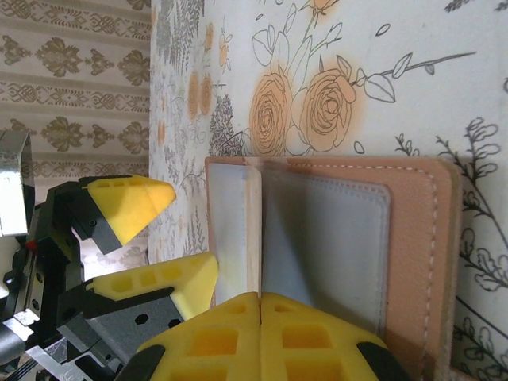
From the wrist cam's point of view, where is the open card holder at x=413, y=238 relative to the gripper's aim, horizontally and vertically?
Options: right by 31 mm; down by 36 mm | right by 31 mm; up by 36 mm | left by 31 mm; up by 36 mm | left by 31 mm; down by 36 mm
right by 31 mm; up by 36 mm
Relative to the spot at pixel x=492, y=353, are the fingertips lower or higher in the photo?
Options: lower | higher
higher
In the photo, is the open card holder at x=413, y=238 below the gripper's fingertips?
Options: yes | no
no
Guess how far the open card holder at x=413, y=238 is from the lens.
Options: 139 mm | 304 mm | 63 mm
63 mm
